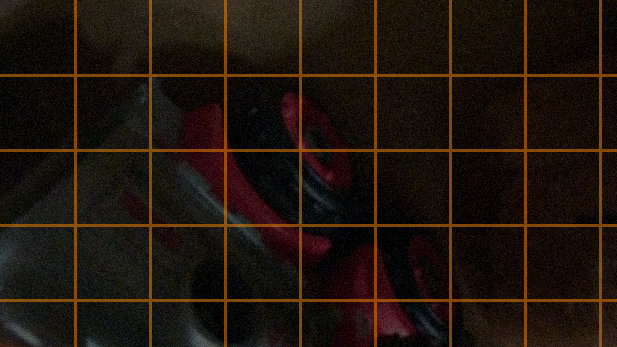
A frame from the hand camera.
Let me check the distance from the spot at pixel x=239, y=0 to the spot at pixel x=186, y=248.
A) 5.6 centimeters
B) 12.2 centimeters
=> A
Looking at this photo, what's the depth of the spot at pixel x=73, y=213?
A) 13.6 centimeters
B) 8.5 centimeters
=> B
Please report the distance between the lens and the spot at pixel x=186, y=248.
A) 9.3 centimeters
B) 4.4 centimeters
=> A
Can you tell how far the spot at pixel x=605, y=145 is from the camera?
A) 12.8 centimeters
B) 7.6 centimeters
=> B
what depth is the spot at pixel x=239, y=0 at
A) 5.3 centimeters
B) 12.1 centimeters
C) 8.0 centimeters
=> B
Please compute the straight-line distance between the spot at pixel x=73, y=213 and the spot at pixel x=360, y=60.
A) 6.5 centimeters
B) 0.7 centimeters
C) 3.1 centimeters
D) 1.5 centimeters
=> A
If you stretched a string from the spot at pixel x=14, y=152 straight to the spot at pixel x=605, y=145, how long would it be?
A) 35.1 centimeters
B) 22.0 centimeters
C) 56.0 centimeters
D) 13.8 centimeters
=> D
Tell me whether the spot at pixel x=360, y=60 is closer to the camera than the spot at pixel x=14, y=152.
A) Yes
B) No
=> A
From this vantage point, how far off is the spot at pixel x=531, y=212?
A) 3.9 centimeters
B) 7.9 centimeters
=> B
